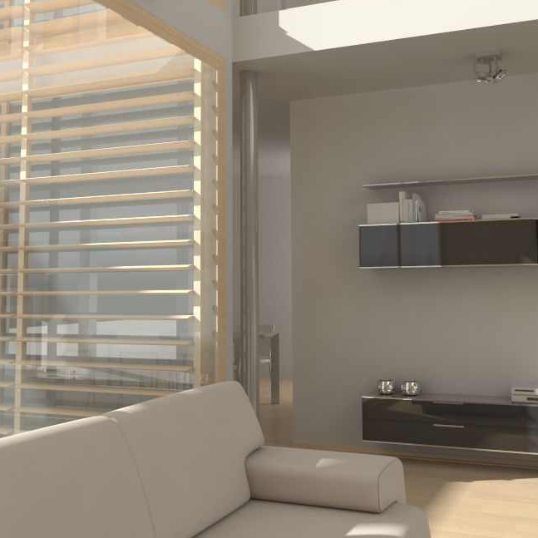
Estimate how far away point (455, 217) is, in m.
5.125
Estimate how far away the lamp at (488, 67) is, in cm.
471.8
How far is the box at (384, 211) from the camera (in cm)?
532.4
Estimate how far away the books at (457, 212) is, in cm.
514.1
